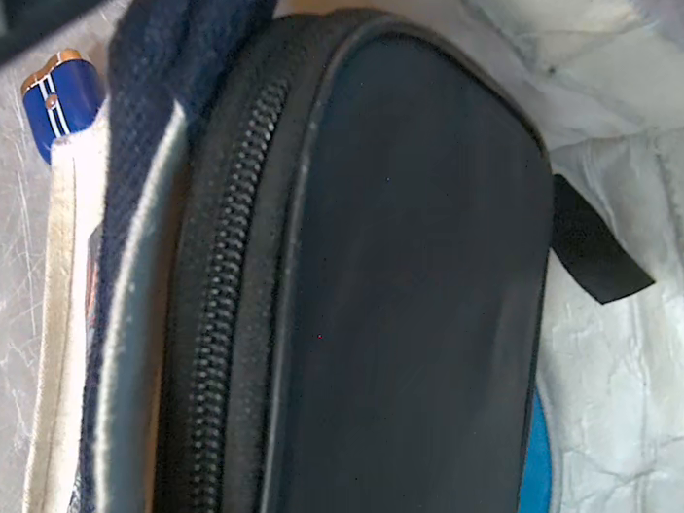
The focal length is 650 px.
(1) Estimate how far from the lens the spot at 43,130 is. [centimetres] Round it.
Solution: 42 cm
(2) Please tell me the depth of the spot at 623,425 as seen from the camera. [centimetres] Round it.
Solution: 27 cm
(3) How much distance separates the camera from the spot at 260,20, in centimetres? Round it.
Solution: 11 cm
(4) Is the spot at 259,3 more than 20 cm from where the picture was taken? Write 1 for yes and 0 for no.
Solution: 0
(5) From where the camera stands, is the spot at 598,409 or the spot at 245,69 closer?
Solution: the spot at 245,69
(6) Straight-line distance, the spot at 259,3 to the spot at 623,425, in centimetres? Round it.
Solution: 22 cm
(7) I'd like the distance from the camera to the spot at 300,343. [centimetres] Round it.
Solution: 10 cm
(8) How long would a straight line from the spot at 300,343 to the spot at 245,69 be, in centimetres? Round it.
Solution: 4 cm
